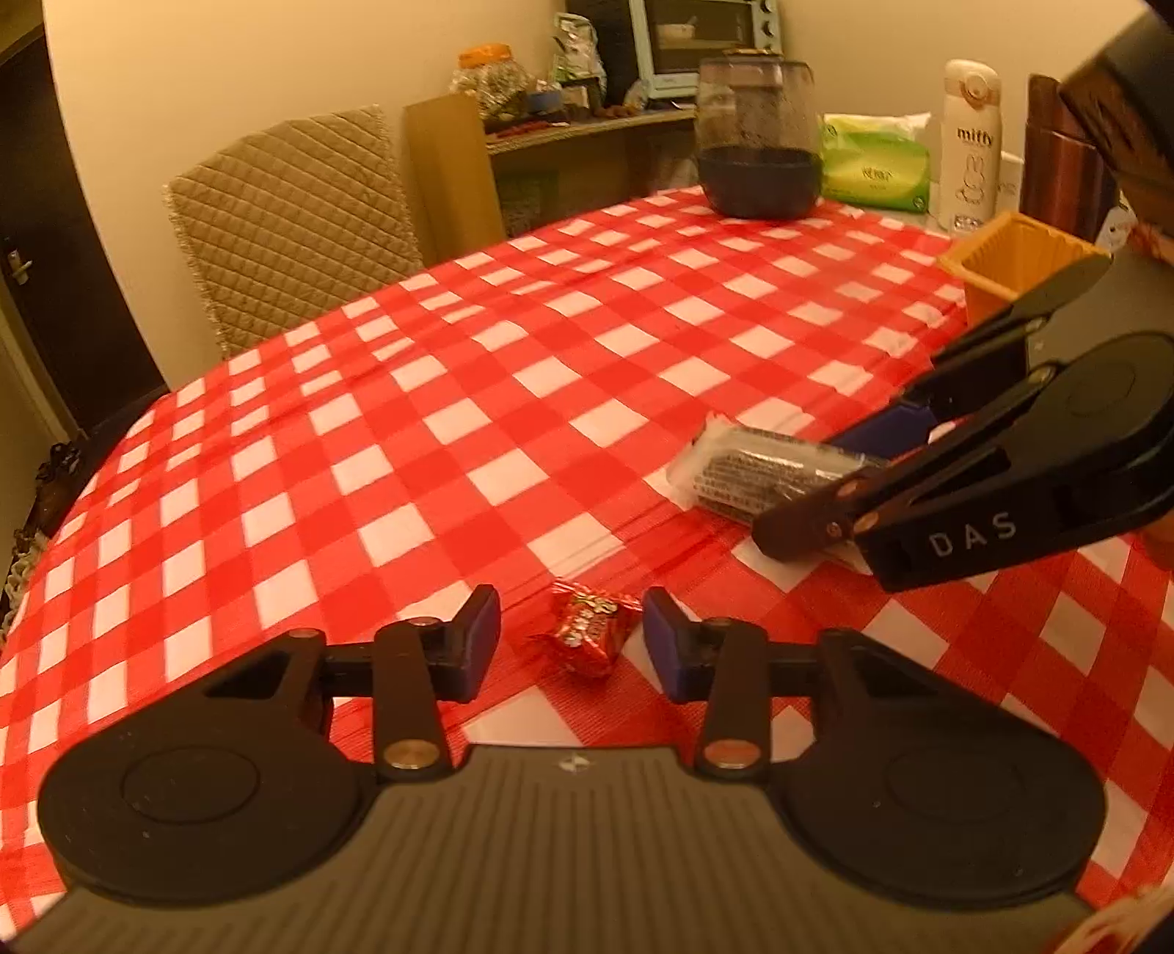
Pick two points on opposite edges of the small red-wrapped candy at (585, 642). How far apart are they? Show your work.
Physical size ≈ 2.5 cm
Opposite edges: (578, 673), (598, 590)
Apparent size = sqrt((598 - 578)^2 + (673 - 590)^2) = 85 px
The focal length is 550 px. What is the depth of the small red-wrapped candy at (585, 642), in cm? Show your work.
Distance = focal length * physical size / apparent size = 550 * 2.5 / 85 = 16.2 cm
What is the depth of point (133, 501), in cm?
26.2
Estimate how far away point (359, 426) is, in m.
0.28
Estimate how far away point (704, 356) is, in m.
0.28
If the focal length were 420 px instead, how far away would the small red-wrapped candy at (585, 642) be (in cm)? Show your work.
Distance = focal length * physical size / apparent size = 420 * 2.5 / 85 = 12.4 cm
